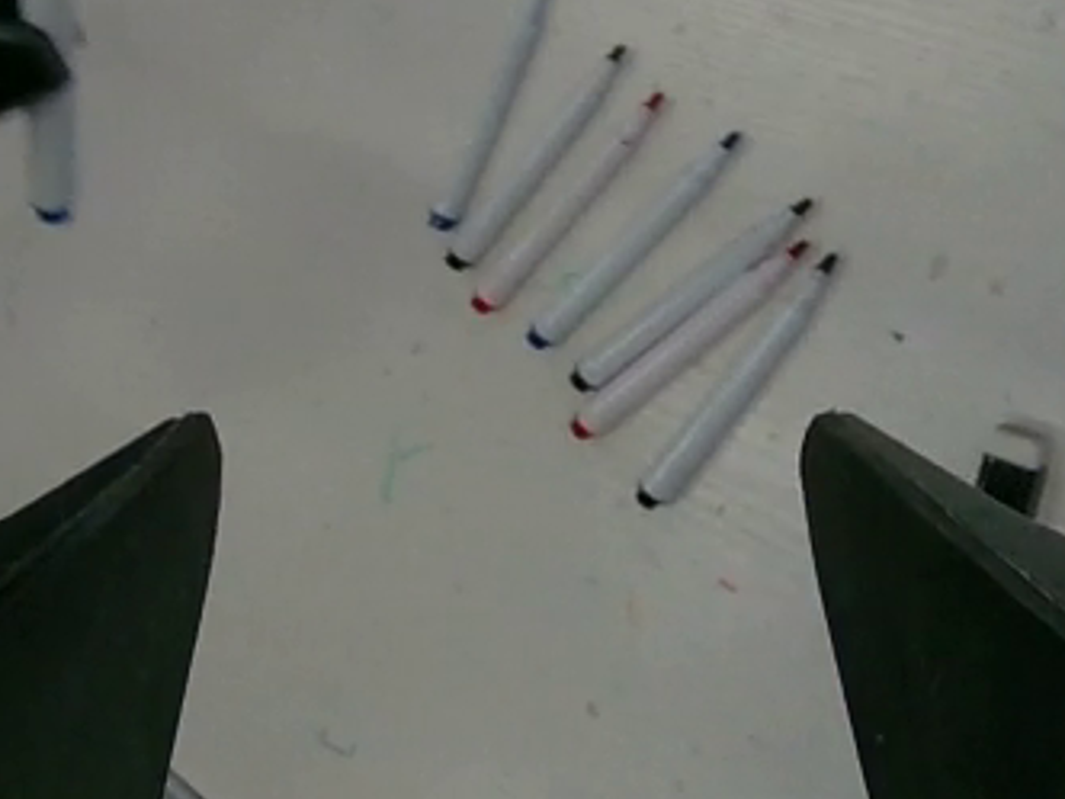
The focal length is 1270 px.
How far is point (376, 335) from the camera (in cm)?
42.1
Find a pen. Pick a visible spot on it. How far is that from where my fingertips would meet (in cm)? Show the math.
Where the fingertips would meet: pixel (510, 367), depth ≈ 14.9 cm
Pen: pixel (729, 402), depth ≈ 33.9 cm
Forward = object depth - fingertip depth = 33.9 - 14.9 = 19.0 cm
Right of the fingertips ≈ 5.7 cm
Down from the fingertips ≈ 3.2 cm
Straight-line distance = √(forward² + right² + down²) = √(19.0² + 5.7² + 3.2²) = 20.1 cm
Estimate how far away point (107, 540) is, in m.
0.104
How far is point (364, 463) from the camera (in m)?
0.420
